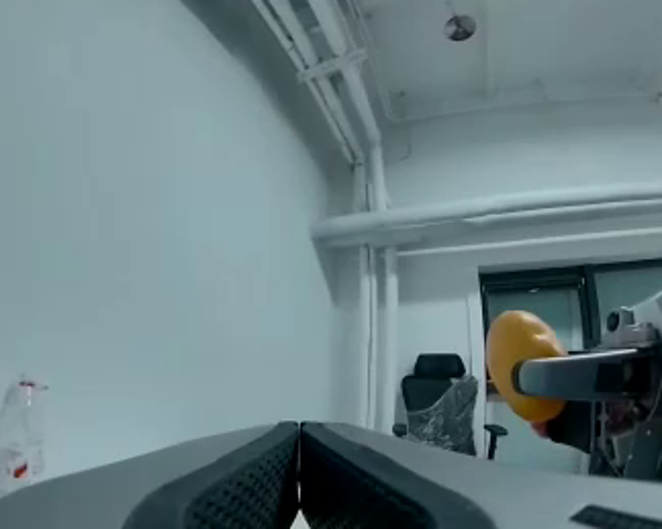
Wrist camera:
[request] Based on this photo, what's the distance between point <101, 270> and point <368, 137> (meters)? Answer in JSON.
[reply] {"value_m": 2.07}
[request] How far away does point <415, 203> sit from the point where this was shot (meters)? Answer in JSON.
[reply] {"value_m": 2.35}
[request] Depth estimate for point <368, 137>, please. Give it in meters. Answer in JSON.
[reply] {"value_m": 2.29}
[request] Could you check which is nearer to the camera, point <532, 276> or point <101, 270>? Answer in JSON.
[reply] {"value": "point <101, 270>"}
